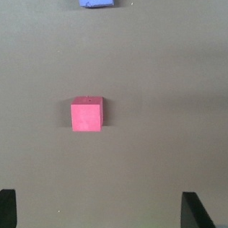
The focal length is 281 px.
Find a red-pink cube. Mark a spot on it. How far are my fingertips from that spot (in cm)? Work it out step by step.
Where the fingertips would meet: pixel (99, 207), depth ≈ 16.4 cm
Red-pink cube: pixel (86, 114), depth ≈ 57.9 cm
Ahead = object depth − fingertip depth = 57.9 − 16.4 = 41.5 cm
Right of the fingertips ≈ -5.2 cm
Down from the fingertips ≈ -3.7 cm
Distance = √(ahead² + right² + down²) = √(41.5² + (-5.2)² + (-3.7)²) = 42.0 cm
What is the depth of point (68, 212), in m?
0.715
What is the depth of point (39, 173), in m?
0.687
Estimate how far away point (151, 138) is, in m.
0.651
